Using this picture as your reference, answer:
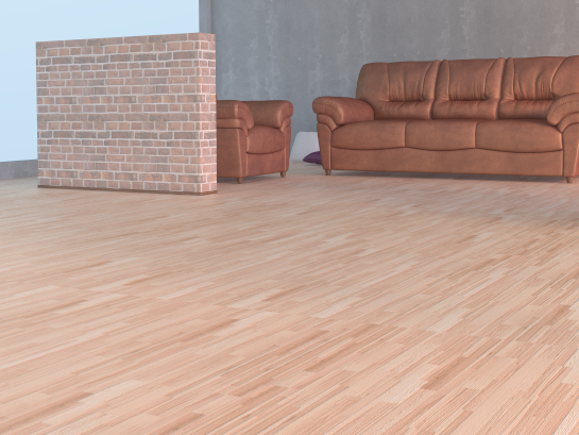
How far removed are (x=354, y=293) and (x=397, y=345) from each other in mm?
635

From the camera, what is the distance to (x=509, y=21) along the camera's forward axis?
870 cm

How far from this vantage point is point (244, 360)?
217cm

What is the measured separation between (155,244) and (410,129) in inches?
152

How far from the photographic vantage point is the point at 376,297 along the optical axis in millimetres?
2877

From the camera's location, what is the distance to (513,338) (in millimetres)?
2379

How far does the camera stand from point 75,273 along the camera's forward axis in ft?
10.7

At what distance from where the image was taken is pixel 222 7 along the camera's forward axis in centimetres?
1010

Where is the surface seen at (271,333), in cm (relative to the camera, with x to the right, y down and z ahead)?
(-5, 29, 242)

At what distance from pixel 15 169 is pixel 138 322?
18.1 ft

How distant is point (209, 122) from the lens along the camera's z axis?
20.2 ft

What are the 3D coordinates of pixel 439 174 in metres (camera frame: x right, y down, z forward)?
(1.23, -0.35, 7.83)

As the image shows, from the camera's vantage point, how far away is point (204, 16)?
10.1 meters

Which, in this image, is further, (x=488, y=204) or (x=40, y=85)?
(x=40, y=85)

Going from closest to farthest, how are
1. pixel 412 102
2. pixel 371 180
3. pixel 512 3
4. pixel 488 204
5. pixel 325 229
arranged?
pixel 325 229 < pixel 488 204 < pixel 371 180 < pixel 412 102 < pixel 512 3

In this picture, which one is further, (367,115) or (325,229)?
(367,115)

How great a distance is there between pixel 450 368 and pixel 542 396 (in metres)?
0.24

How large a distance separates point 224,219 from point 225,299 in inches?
78.6

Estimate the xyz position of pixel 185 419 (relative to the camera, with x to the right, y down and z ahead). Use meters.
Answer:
(-0.19, 0.37, 1.76)

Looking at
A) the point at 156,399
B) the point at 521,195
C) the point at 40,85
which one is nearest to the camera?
the point at 156,399

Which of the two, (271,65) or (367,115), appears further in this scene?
(271,65)

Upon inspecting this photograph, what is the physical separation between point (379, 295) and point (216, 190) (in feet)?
11.4

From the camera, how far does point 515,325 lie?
2514 millimetres
